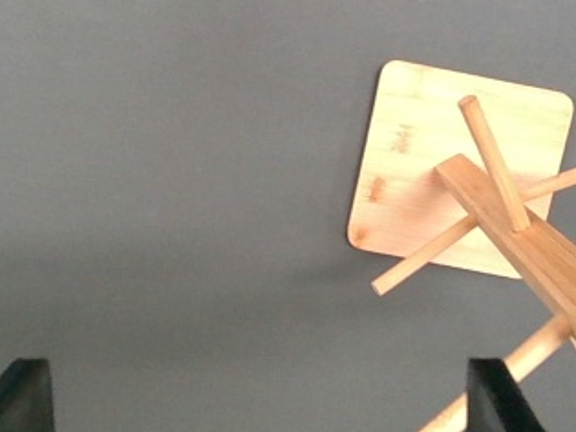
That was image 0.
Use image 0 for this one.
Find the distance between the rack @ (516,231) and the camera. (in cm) ~37.6 cm.
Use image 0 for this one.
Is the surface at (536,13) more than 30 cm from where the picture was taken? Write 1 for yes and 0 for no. 1
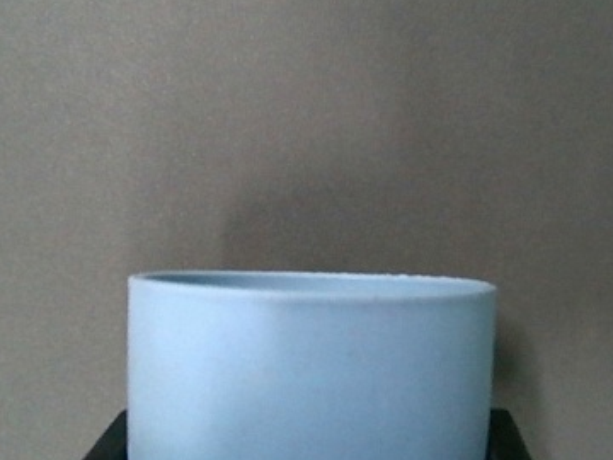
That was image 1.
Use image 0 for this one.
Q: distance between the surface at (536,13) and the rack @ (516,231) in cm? ~27.0 cm.
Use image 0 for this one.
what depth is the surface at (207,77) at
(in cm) ~58.4 cm.
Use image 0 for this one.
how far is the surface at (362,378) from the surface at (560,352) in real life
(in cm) ~17.5 cm.
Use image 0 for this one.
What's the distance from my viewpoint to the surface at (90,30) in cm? ~57.7 cm.
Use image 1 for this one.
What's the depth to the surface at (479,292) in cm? ~12.3 cm.
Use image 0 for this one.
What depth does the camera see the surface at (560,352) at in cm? ~63.6 cm.
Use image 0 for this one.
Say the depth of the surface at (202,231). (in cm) ~61.7 cm.
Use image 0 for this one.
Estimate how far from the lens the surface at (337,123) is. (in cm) ~59.1 cm.
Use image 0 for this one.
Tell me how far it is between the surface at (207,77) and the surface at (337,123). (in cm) ~11.5 cm.
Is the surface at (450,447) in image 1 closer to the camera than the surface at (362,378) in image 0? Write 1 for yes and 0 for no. 1
